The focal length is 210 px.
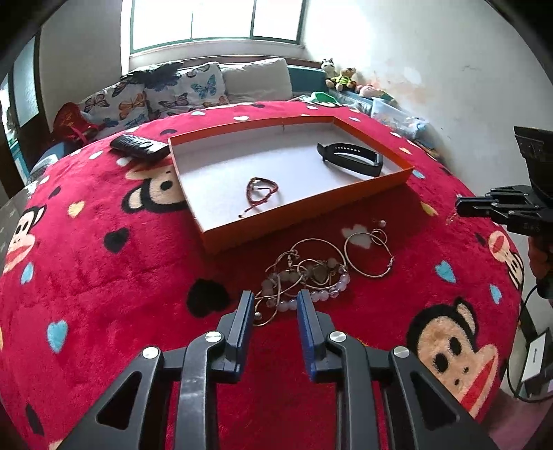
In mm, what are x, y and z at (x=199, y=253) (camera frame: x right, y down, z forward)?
(-65, 11, 170)

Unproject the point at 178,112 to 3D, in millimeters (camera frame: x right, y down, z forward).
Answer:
(-693, -898, 1175)

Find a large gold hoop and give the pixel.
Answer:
(368, 254)

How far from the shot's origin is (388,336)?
134 mm

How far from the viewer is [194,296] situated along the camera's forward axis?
0.476 ft

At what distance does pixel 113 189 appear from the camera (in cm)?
21.4

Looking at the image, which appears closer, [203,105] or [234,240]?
[234,240]

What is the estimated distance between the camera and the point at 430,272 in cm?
17.5

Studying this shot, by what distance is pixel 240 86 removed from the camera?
1.35 metres

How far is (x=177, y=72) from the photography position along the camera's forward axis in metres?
1.10

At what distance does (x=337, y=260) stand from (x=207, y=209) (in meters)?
0.13

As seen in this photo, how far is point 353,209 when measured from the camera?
0.719ft

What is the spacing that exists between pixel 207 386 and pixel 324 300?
113 millimetres

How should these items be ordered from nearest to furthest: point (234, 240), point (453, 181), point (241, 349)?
point (241, 349) → point (234, 240) → point (453, 181)

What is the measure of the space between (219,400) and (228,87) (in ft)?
5.98

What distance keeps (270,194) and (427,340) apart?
7.82 inches

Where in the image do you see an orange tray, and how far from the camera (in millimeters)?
[304, 216], 193 millimeters

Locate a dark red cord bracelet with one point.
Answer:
(261,192)

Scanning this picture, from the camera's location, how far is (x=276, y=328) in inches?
5.30

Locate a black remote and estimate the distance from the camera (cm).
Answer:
[138,145], 25.2 cm

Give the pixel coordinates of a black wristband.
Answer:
(349, 159)

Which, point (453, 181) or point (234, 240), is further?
point (453, 181)
